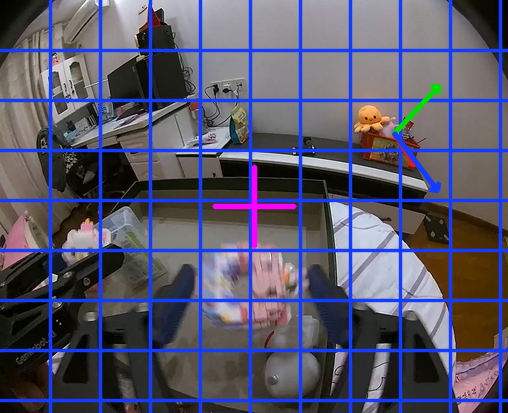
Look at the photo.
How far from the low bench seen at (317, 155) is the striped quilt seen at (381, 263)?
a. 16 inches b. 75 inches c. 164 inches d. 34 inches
d.
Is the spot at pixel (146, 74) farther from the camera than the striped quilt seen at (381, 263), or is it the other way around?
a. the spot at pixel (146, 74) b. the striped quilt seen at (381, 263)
a.
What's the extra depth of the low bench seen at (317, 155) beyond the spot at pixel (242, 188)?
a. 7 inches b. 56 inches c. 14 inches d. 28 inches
d.
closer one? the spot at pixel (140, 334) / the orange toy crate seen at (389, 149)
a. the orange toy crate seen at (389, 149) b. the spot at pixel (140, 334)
b.
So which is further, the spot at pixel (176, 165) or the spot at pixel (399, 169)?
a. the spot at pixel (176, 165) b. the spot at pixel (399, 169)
a.
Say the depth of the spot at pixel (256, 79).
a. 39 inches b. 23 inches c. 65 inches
a.
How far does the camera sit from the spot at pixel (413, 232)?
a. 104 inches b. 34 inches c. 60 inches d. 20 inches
b.
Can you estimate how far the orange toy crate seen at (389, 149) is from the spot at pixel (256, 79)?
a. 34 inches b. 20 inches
a.
